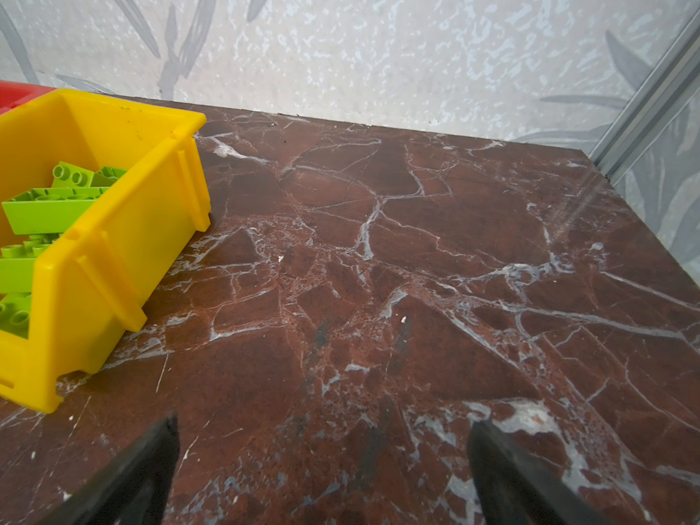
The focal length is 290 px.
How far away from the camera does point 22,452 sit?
128 millimetres

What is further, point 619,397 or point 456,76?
point 456,76

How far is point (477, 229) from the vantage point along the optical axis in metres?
0.28

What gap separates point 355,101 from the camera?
1.316 feet

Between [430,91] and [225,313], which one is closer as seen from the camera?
[225,313]

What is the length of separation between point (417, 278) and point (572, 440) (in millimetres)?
123

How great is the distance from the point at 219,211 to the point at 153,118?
0.08 metres

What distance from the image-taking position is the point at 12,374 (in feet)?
0.39

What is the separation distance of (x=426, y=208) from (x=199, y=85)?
1.139 ft

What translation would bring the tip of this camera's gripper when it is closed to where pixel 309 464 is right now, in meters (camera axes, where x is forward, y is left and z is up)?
(0.055, 0.009, -0.045)

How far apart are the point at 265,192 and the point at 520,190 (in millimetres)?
267

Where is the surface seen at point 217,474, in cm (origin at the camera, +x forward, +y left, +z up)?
(13.8, 6.5, -9.7)

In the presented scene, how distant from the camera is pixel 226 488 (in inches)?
5.34

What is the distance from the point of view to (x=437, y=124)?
42.0cm

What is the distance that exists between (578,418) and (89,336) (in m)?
0.27

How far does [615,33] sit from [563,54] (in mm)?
46

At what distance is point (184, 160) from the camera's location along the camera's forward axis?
0.599ft

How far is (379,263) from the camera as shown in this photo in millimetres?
242

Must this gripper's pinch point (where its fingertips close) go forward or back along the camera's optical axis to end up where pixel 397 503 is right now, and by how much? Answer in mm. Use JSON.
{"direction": "forward", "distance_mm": 51}

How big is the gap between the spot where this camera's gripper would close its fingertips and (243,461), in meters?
0.08

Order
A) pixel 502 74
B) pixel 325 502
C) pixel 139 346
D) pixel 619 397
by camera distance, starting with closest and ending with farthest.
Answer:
pixel 325 502, pixel 139 346, pixel 619 397, pixel 502 74

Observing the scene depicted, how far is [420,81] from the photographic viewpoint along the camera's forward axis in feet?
1.26

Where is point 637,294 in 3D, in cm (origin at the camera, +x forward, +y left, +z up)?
(25.9, -22.4, -2.3)

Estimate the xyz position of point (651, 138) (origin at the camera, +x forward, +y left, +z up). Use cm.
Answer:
(38.8, -34.9, 13.6)

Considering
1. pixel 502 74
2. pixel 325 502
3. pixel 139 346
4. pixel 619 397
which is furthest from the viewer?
pixel 502 74

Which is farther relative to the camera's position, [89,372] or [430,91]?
[430,91]

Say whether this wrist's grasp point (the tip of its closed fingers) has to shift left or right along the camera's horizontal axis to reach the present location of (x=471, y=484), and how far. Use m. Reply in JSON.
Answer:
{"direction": "right", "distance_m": 0.071}
